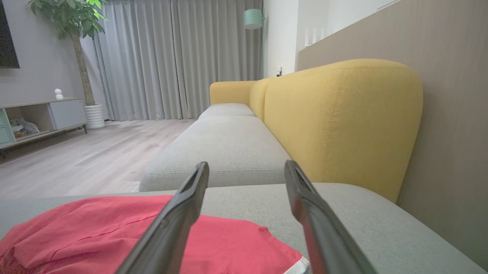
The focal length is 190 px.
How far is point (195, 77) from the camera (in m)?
3.428
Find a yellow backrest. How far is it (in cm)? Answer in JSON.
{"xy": [343, 105], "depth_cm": 51.8}
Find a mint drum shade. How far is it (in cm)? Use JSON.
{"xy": [253, 14], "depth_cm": 268.3}
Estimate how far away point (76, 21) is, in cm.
238.3
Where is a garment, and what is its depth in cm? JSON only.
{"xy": [78, 239], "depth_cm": 22.1}
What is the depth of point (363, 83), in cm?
50.1
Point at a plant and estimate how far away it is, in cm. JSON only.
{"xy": [73, 14], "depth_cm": 228.1}
